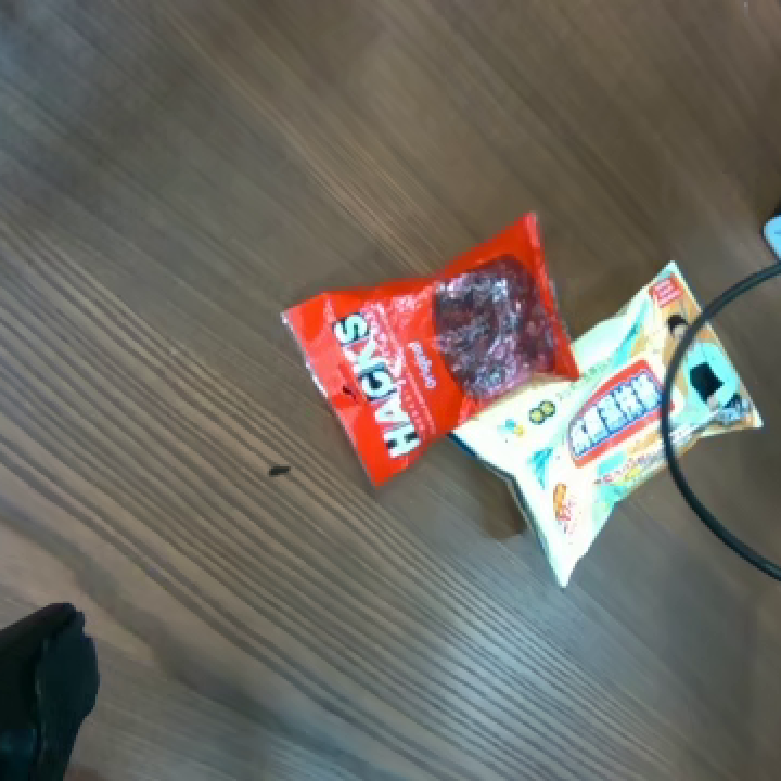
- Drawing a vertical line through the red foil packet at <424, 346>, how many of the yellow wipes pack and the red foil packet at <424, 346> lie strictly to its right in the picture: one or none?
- one
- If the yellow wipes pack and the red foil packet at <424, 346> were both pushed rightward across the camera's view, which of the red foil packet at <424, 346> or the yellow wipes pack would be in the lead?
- the yellow wipes pack
